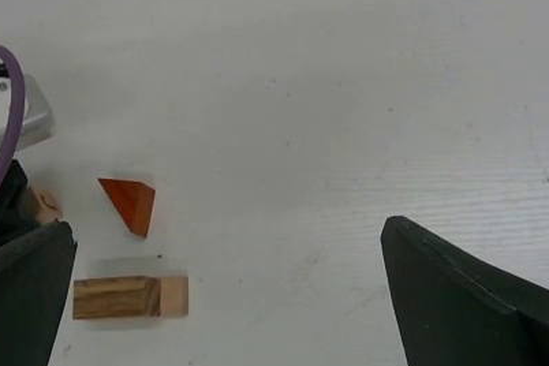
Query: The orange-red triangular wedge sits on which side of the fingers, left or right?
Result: Left.
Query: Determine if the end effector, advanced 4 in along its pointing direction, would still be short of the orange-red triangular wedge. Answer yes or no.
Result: Yes.
